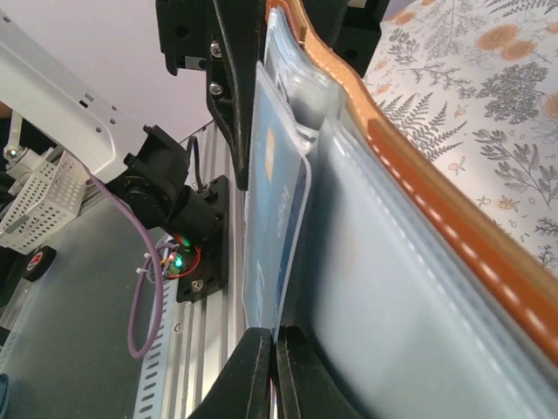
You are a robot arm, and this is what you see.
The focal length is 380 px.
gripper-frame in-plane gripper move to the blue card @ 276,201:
left by 0.00 m, up by 0.03 m
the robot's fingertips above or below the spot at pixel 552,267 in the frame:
below
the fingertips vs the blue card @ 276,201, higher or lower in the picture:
lower
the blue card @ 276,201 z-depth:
0.09 m
